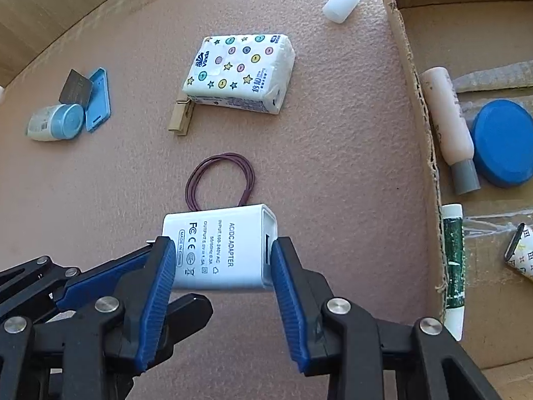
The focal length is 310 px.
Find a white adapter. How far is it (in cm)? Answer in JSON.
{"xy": [220, 253], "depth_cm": 11.5}
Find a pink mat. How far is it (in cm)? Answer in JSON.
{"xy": [322, 178], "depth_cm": 18.4}
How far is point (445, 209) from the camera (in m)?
0.124
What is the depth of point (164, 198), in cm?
24.1
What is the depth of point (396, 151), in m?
0.165
